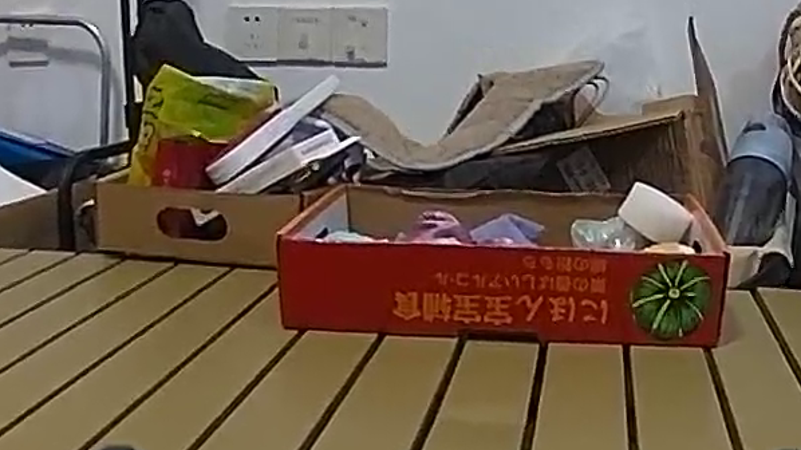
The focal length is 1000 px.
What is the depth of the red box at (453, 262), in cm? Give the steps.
True size ≈ 32.0 cm
Opposite edges: (275, 255), (726, 275)
Size in pixels = sqrt((726 - 275)^2 + (275 - 255)^2) = 451 px
Distance = focal length * true size / size in pixels = 1000 * 32.0 / 451 = 71.0 cm
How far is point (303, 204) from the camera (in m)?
0.884
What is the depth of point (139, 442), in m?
0.519
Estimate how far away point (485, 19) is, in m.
1.421
